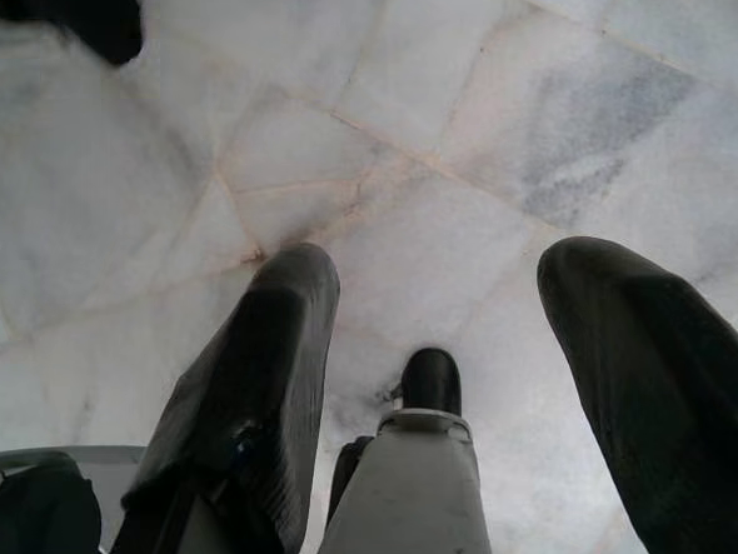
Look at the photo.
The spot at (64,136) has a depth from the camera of 72.4 cm.
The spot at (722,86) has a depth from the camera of 63.0 cm.
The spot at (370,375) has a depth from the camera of 64.2 cm.
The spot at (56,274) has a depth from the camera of 68.7 cm.
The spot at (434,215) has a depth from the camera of 64.5 cm.
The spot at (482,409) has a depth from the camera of 62.5 cm.
